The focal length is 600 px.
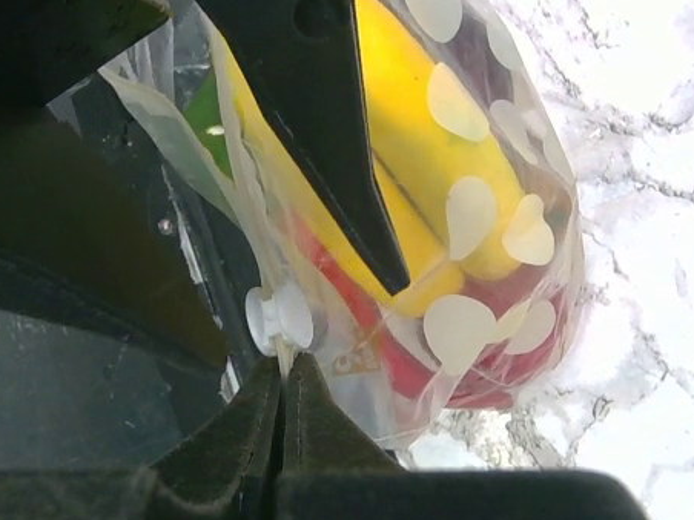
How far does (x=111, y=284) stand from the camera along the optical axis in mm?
116

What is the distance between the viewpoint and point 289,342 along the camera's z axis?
13.1 centimetres

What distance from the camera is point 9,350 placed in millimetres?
504

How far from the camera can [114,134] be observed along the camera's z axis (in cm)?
45.5

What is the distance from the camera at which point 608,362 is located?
328 millimetres

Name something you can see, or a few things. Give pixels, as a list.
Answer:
- yellow banana (412, 114)
- clear bag (542, 144)
- red pepper (496, 362)

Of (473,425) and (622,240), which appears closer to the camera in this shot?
(622,240)

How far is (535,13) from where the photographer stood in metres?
0.343

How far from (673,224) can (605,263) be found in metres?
0.037

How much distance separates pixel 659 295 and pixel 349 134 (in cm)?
27.3

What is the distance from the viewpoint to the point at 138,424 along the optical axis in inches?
17.64

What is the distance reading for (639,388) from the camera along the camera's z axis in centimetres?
32.2

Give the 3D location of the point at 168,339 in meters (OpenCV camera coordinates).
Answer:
(-0.039, 0.017, 0.128)

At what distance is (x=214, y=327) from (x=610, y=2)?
29.2 centimetres

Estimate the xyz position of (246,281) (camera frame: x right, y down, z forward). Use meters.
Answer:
(-0.070, 0.015, 0.414)

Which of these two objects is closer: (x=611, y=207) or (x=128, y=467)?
(x=611, y=207)

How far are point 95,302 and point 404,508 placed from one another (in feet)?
0.304

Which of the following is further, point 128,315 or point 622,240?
point 622,240
